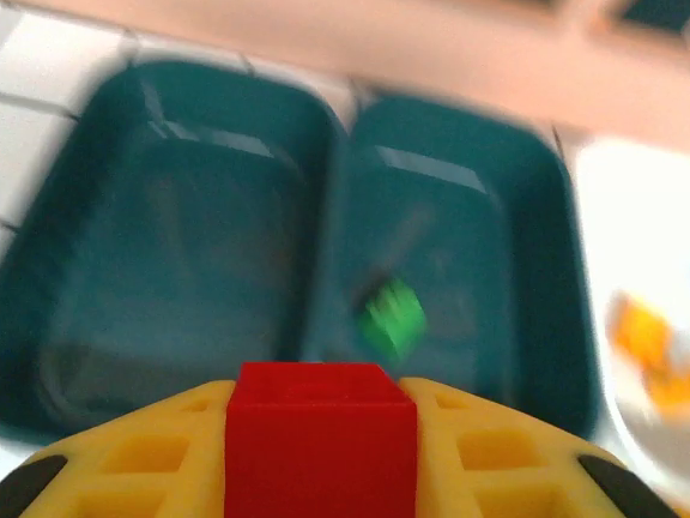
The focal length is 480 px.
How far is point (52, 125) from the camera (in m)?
0.35
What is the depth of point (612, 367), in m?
0.34
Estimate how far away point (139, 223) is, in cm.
32.1
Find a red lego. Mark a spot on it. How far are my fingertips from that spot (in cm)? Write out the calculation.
Where the fingertips would meet: pixel (312, 405), depth ≈ 9.4 cm
Red lego: pixel (322, 434), depth ≈ 6.4 cm
Ahead = object depth - fingertip depth = 6.4 - 9.4 = -3.0 cm
Right of the fingertips ≈ 0.1 cm
Down from the fingertips ≈ -0.7 cm
Distance = √(ahead² + right² + down²) = √((-3.0)² + 0.1² + (-0.7)²) = 3.1 cm
